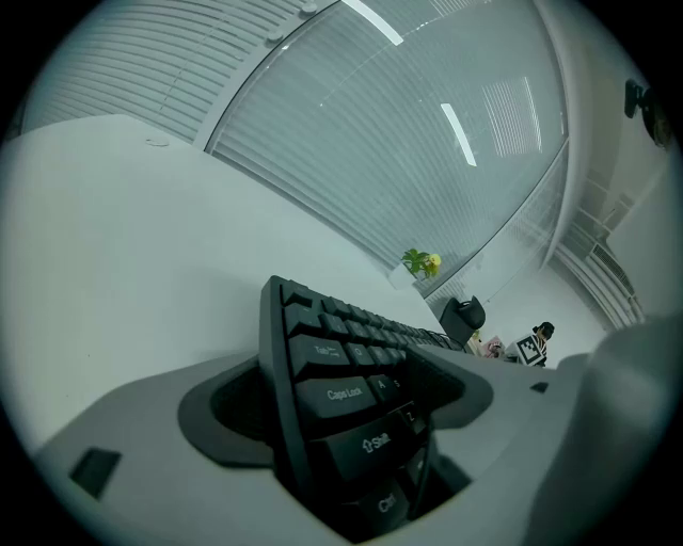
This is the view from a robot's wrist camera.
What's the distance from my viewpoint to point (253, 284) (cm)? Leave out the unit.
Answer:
16.1
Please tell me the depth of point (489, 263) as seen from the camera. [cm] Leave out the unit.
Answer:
82.9
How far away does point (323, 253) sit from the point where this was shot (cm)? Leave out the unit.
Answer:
32.7
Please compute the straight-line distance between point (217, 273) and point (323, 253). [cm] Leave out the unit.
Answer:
21.3
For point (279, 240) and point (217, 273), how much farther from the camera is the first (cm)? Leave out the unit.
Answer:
11.2
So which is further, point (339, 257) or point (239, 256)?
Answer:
point (339, 257)
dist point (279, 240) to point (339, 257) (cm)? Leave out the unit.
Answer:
15.4
